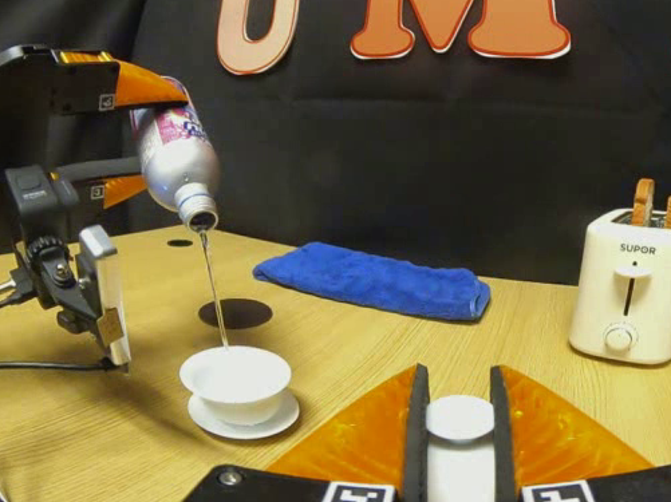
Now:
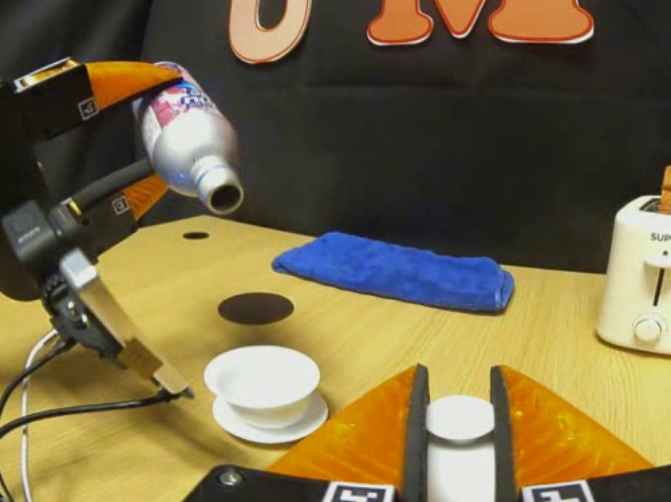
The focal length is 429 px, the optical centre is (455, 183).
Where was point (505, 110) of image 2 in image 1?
[483, 123]
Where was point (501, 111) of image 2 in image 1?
[479, 125]
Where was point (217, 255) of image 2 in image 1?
[199, 262]
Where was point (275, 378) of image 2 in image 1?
[247, 376]
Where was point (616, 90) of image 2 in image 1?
[592, 104]
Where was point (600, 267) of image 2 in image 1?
[572, 278]
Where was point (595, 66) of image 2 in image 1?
[571, 80]
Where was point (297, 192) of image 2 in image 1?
[279, 202]
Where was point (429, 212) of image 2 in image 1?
[408, 223]
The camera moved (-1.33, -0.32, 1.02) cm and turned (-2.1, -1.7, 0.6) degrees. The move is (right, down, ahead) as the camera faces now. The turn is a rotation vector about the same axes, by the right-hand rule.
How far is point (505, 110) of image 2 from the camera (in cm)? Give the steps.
In image 1: (483, 123)
Lens distortion: too large to triangulate
Depth by eye ~ 60.0 cm
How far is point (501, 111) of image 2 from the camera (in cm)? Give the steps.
In image 1: (479, 125)
Lens distortion: too large to triangulate
Depth by eye ~ 60.2 cm
